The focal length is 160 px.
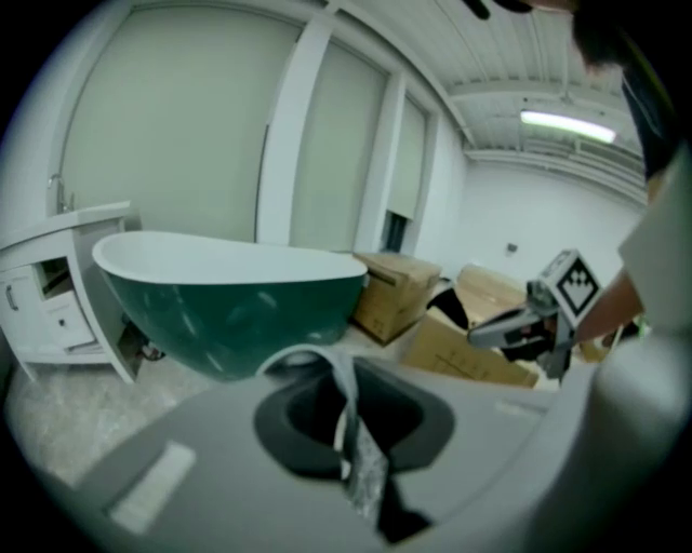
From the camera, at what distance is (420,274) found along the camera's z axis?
0.952 meters

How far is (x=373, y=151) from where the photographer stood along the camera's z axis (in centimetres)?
123.6

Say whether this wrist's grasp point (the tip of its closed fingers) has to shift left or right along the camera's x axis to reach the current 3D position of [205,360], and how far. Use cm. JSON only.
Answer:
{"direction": "left", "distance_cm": 48.5}

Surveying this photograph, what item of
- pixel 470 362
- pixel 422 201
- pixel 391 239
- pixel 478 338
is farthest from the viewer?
pixel 391 239

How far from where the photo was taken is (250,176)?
2.998ft

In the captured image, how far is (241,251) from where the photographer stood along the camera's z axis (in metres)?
0.839

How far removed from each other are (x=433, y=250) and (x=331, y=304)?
6.968 feet

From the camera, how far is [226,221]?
933mm

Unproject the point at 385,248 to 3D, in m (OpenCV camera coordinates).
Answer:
(0.565, -0.413, 2.259)

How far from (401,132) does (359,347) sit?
207.2cm

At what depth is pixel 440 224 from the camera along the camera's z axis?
2.139 m

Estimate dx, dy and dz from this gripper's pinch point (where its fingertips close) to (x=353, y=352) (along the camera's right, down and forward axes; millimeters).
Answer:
(36, 409, 838)

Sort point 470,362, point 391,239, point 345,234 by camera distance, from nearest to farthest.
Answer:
point 470,362 → point 345,234 → point 391,239

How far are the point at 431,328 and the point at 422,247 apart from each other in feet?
5.477

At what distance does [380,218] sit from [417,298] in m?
0.823

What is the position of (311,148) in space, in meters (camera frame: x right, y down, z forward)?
(-0.236, -0.903, 0.944)

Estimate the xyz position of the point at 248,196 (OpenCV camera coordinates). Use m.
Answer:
(-0.678, -0.570, 0.961)

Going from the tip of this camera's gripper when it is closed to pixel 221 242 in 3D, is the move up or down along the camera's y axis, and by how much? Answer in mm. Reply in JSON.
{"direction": "up", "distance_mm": 251}

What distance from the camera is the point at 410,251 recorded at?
2028mm

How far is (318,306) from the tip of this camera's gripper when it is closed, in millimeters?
567

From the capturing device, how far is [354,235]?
143.7 centimetres

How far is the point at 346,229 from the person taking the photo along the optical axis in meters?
1.374

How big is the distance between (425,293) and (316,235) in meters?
0.932

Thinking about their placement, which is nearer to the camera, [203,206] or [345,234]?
[203,206]

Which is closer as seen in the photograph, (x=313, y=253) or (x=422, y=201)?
(x=313, y=253)

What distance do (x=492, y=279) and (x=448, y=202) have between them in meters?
1.862
